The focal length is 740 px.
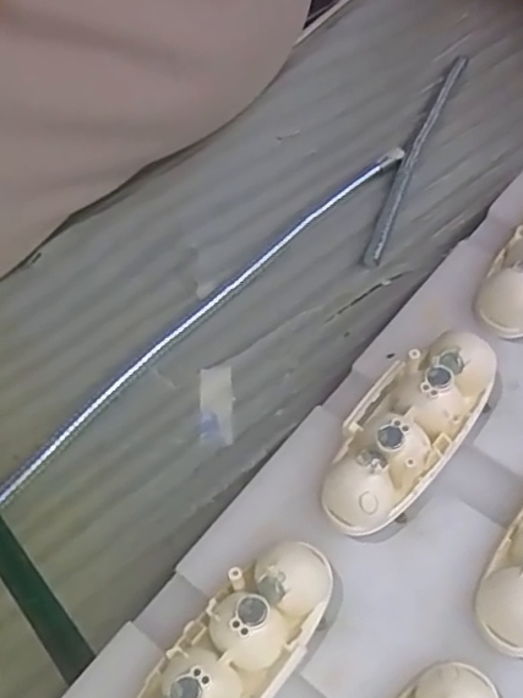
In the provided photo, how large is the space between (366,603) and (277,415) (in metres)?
0.07

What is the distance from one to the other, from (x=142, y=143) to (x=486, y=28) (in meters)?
0.17

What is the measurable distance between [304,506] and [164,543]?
1.86 inches

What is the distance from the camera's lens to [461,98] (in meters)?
0.29

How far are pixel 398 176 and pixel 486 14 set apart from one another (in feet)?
0.35

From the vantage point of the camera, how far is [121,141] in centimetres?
24.6

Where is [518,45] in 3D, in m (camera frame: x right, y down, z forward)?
(0.107, -0.125, 0.308)

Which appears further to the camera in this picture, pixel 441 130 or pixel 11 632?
pixel 441 130

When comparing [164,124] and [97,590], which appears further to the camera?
[164,124]

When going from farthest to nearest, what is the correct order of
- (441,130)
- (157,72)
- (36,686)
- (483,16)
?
1. (483,16)
2. (441,130)
3. (157,72)
4. (36,686)

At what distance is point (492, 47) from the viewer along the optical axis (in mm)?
308

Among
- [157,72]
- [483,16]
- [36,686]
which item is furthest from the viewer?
[483,16]

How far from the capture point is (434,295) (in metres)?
0.22

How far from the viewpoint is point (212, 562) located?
181 mm

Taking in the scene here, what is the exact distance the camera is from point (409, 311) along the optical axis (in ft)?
0.71

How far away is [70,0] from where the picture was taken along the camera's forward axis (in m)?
0.22

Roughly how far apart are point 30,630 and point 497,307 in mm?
156

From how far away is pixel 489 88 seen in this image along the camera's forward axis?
11.68 inches

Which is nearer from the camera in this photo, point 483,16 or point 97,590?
point 97,590

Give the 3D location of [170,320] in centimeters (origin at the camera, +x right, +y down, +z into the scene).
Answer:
(-3.0, -0.9, 24.9)

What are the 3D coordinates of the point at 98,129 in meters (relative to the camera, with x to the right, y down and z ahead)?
(-0.051, -0.069, 0.240)

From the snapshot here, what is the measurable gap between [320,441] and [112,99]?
0.415ft

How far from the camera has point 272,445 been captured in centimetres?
22.2
